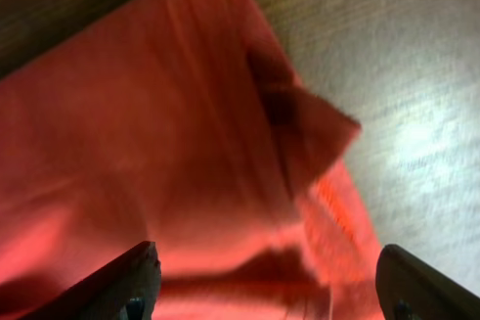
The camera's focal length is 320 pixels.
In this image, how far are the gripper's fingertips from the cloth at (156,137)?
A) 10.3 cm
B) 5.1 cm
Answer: B
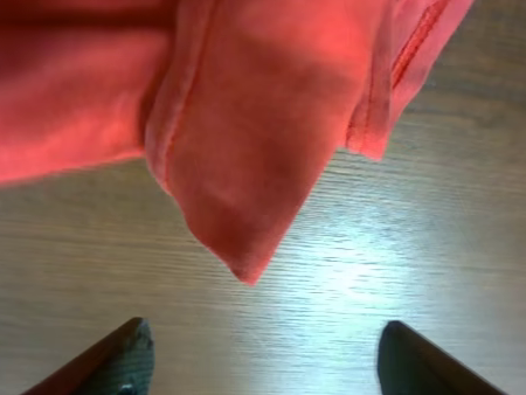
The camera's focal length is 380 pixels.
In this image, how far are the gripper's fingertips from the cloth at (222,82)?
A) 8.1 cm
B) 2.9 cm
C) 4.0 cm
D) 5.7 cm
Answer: A
